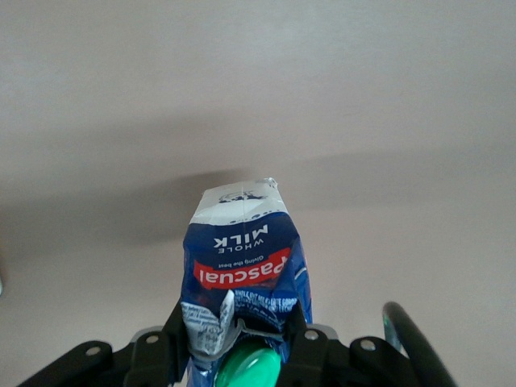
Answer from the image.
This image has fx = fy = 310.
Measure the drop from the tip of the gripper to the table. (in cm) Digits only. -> 29.7
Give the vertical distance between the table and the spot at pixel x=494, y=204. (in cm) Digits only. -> 0.0
